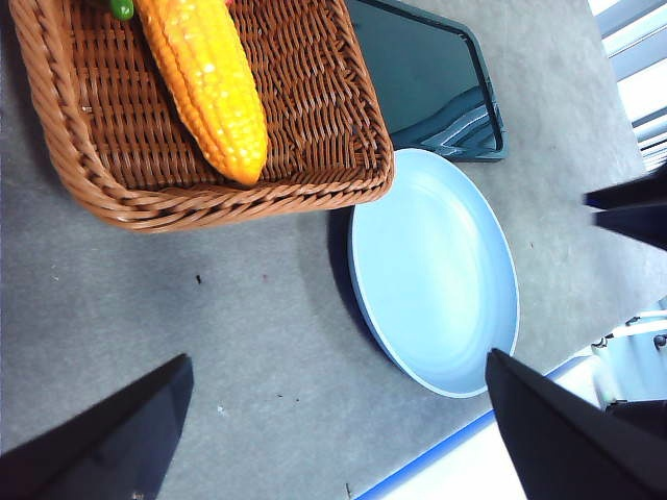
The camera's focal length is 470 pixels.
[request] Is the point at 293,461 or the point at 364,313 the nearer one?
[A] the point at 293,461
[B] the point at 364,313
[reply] [A]
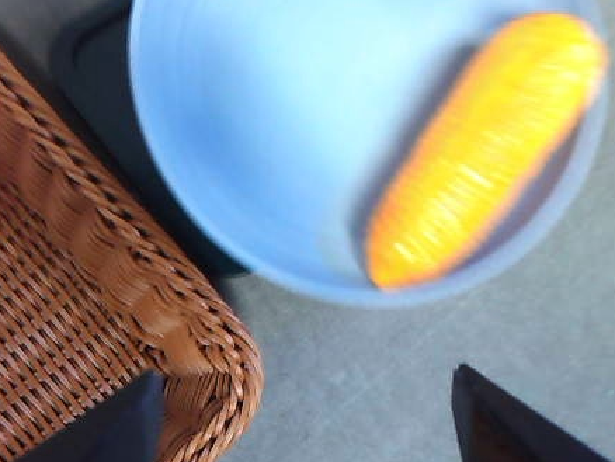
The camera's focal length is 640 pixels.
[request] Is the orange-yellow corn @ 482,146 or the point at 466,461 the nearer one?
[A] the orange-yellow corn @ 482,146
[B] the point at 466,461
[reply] [B]
